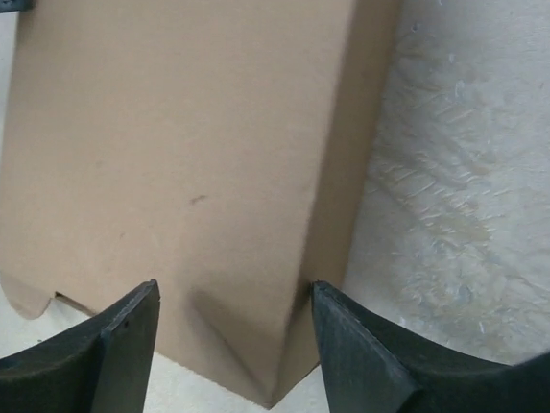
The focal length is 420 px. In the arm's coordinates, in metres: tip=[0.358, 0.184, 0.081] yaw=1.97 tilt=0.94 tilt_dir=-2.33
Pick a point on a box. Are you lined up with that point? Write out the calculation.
Box: pixel (201, 76)
Going straight down, the gripper lands at: (237, 280)
Error right in the image ~ -0.015 m
Error up in the image ~ 0.076 m
Image right, in the arm's axes = (cos(yaw), sin(yaw)) = (cos(1.97), sin(1.97)) = (-0.389, 0.921)
Image up, in the arm's axes = (-sin(yaw), cos(yaw)) = (-0.921, -0.389)
Move = error right * image right + error up * image up = -0.015 * (-0.389, 0.921) + 0.076 * (-0.921, -0.389) = (-0.064, -0.043) m
Target = tip + move = (0.358, 0.184) + (-0.064, -0.043) = (0.294, 0.141) m
Distance to move = sqrt((-0.064)**2 + (-0.043)**2) = 0.077 m
Lined up (within 0.02 m)? 0.077 >= 0.02, so no
